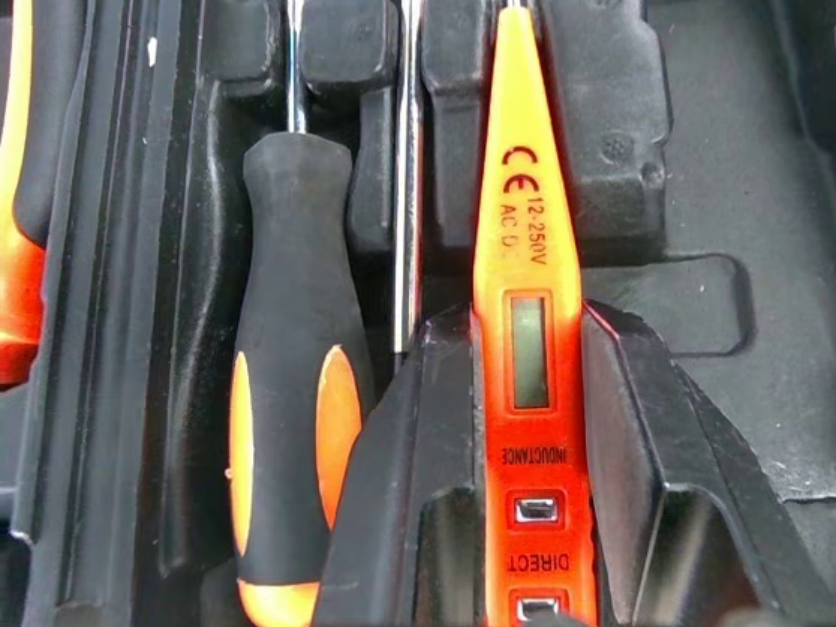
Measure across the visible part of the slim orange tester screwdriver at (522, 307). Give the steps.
True size ≈ 1.7 cm
Edges: (472, 309), (581, 305)
Size in the image = √((581 - 472)² + (309 - 305)²) = 109 px
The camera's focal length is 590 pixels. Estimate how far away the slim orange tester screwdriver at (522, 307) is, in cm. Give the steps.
Distance = focal length · true size / size in the image = 590 · 1.7 / 109 = 9.2 cm
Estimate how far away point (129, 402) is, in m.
0.09
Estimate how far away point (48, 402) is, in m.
0.09
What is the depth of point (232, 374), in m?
0.10
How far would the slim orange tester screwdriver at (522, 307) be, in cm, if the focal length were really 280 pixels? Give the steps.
Distance = focal length · true size / size in the image = 280 · 1.7 / 109 = 4.4 cm
